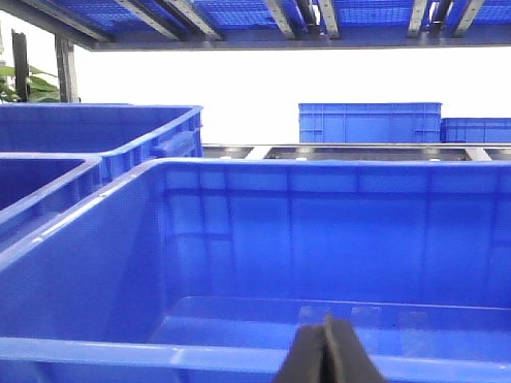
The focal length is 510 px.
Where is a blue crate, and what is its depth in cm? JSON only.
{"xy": [353, 122], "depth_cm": 153.5}
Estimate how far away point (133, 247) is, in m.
0.466
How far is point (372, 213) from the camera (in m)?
0.511
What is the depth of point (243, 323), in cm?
52.4
